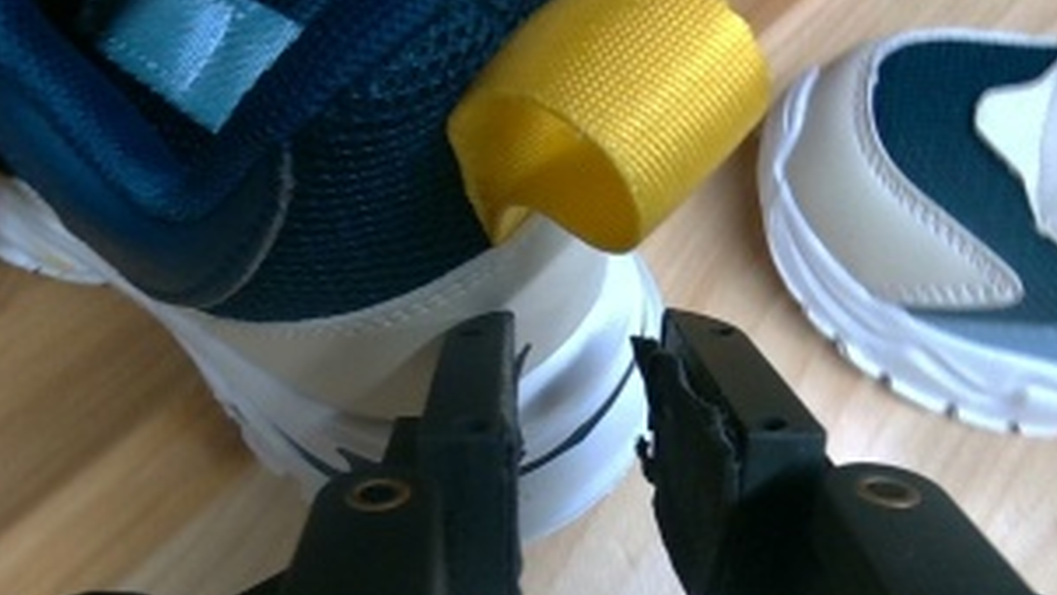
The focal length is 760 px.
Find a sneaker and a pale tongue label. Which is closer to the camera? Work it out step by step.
Sneaker: pixel (1023, 183), depth ≈ 15.3 cm
Pale tongue label: pixel (204, 50), depth ≈ 9.5 cm
Comparison: 9.5 < 15.3
Closer to the camera: pale tongue label
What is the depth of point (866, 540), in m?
0.068
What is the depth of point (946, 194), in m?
0.156
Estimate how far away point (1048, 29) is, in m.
0.237
